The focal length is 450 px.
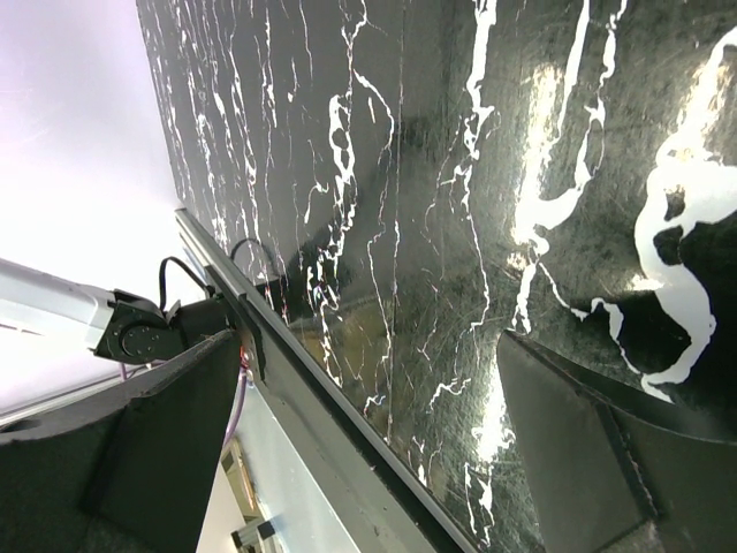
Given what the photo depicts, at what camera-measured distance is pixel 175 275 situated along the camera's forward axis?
810 mm

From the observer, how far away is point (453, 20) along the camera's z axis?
0.497ft

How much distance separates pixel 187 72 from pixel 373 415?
39.9cm

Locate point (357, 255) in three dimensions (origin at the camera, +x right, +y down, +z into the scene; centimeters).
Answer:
(-0.9, -1.5, 25.5)

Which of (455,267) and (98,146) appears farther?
(98,146)

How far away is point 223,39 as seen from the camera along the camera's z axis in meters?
0.344

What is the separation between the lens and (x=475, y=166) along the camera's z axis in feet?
0.529

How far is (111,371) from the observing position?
828mm

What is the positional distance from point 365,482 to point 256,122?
28.1 cm

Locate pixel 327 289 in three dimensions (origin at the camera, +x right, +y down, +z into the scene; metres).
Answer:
(-0.031, 0.006, 0.305)

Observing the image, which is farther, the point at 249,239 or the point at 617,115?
the point at 249,239

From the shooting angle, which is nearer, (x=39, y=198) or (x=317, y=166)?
(x=317, y=166)

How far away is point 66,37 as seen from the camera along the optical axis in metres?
0.590

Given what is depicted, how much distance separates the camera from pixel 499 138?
14.9 centimetres

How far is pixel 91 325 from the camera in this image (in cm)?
46.1

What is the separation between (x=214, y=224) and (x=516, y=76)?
0.468 m

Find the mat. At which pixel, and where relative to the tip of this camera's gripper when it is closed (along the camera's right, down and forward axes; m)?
(461, 173), offset (0.035, -0.060, 0.019)

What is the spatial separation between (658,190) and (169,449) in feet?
0.426
